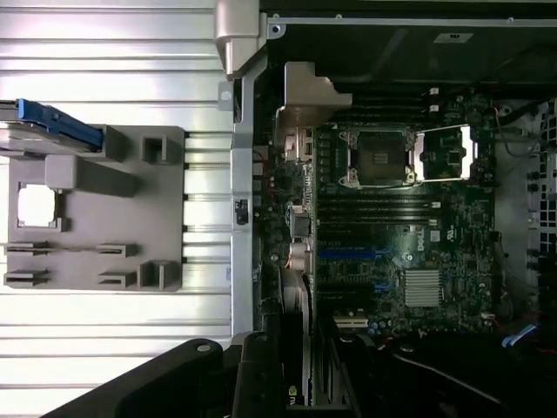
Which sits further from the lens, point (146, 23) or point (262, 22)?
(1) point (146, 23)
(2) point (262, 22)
(1) point (146, 23)

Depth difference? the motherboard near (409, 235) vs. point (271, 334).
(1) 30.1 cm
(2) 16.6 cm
(1) 30.1 cm

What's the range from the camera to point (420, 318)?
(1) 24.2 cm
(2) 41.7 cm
(2) 41.7 cm

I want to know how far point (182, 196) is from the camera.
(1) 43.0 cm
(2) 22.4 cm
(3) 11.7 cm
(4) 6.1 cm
(1) 43.0 cm

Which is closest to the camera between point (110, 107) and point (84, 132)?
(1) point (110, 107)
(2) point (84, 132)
(2) point (84, 132)

